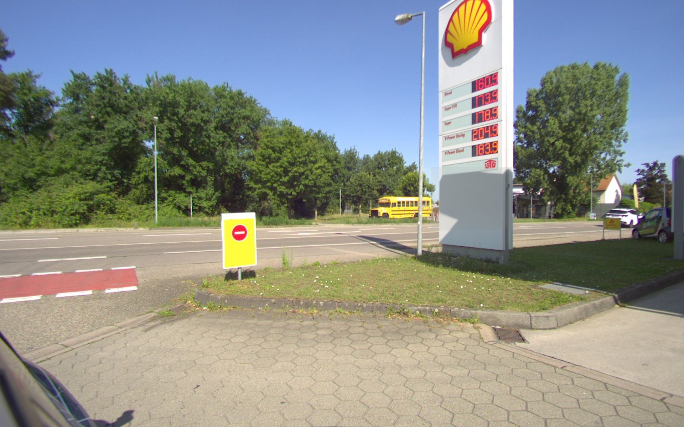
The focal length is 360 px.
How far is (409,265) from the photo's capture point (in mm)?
8713

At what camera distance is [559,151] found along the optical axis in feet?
186

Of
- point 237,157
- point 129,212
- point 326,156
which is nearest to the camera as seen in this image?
point 129,212

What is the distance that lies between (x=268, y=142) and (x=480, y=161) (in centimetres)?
2649

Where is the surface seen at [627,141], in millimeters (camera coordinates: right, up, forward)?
(48835, 11579, 59789)

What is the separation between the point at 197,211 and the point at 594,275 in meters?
39.2

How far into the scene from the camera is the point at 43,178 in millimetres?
27474

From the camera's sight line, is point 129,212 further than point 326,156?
No

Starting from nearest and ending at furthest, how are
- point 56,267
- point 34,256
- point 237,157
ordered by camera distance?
point 56,267 → point 34,256 → point 237,157

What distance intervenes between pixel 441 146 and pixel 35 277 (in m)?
10.0

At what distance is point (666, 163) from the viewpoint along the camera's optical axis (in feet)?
258

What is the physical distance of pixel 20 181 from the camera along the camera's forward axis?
2782 centimetres

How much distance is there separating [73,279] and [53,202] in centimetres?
2407

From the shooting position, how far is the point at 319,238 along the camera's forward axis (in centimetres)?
1647

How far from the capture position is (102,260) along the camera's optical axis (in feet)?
31.4

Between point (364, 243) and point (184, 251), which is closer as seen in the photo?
point (184, 251)

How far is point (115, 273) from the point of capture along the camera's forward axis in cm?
786

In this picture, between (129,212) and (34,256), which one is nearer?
(34,256)

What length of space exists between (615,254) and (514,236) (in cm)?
463

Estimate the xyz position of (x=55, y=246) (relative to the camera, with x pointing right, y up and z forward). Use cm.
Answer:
(-974, -114, 1232)

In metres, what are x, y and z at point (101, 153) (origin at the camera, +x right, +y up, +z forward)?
(-21.49, 5.24, 32.43)

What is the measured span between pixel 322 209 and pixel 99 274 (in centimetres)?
6497

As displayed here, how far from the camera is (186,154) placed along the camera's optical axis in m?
33.5
